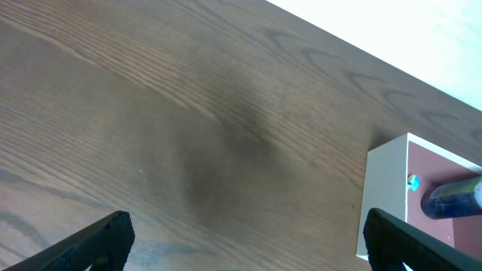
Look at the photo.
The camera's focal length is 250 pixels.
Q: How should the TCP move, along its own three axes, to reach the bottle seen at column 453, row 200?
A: 321 millimeters right, 180 millimeters down, 219 millimeters forward
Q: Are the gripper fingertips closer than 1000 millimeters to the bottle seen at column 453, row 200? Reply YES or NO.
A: YES
